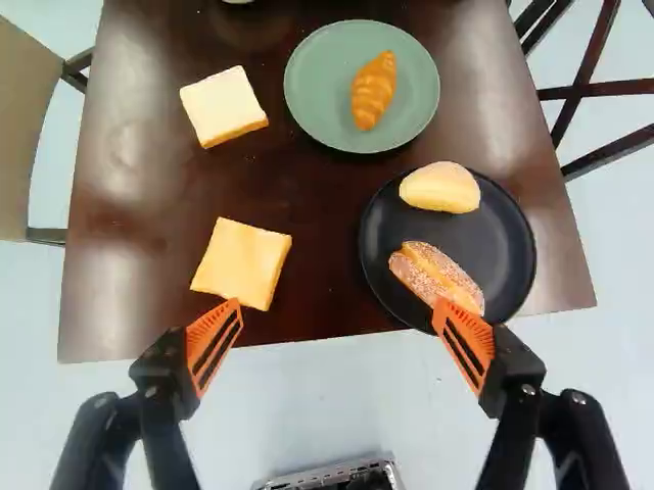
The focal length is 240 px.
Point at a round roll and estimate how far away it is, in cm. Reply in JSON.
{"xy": [438, 189], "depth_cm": 32.3}
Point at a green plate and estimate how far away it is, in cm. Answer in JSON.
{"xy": [316, 92], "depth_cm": 40.7}
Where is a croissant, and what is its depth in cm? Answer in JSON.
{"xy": [373, 89], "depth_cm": 36.6}
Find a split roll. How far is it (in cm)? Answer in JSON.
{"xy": [436, 278], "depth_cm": 30.0}
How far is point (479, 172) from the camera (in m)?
0.391
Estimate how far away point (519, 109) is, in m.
0.412
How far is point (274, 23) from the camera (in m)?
0.440
